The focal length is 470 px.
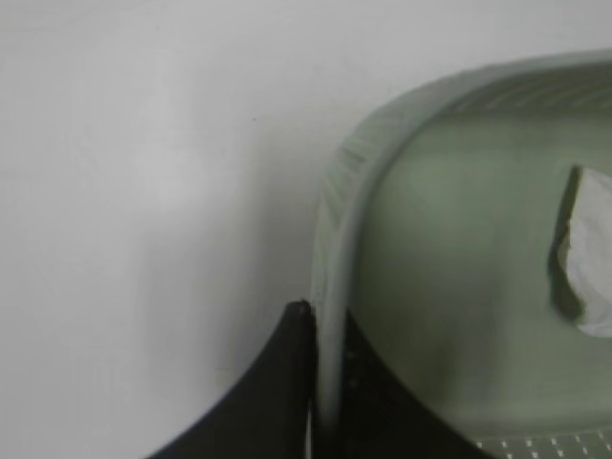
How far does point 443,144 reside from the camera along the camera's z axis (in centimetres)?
18.6

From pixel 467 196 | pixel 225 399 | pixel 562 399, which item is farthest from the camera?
pixel 562 399

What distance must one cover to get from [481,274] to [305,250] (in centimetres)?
7.9

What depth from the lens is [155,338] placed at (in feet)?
0.72

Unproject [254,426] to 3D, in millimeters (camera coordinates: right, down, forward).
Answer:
(-7, 31, 68)

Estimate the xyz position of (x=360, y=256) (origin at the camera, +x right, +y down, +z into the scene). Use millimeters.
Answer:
(21, 17, 187)

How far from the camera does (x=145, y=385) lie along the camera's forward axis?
22.2cm

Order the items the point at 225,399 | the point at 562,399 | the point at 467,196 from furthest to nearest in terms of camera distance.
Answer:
the point at 562,399 > the point at 467,196 > the point at 225,399

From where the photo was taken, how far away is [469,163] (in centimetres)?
18.9

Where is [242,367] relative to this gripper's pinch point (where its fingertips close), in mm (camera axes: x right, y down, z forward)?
(-34, 39, 110)

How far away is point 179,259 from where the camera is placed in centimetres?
21.5

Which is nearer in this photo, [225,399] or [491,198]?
[225,399]

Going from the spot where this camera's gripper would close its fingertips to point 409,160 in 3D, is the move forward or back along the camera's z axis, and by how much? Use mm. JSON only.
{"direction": "forward", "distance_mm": 65}

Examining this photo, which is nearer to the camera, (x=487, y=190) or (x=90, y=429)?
(x=487, y=190)

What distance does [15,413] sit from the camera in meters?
0.21

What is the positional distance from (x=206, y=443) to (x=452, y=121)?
157mm

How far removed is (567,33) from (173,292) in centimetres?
22.3

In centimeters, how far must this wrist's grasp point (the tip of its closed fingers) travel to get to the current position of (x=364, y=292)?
7.3

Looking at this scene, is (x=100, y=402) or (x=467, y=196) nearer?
(x=467, y=196)

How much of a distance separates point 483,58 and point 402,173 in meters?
0.08

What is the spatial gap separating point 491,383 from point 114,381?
169mm

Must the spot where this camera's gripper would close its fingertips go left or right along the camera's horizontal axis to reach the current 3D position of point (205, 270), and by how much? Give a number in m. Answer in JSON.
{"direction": "left", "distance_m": 0.050}

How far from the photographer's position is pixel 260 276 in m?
0.22

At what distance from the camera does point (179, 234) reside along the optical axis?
0.699ft

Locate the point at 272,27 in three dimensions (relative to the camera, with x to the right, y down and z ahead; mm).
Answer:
(-15, -81, 205)

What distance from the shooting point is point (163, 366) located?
222 millimetres

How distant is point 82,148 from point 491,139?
0.17 meters
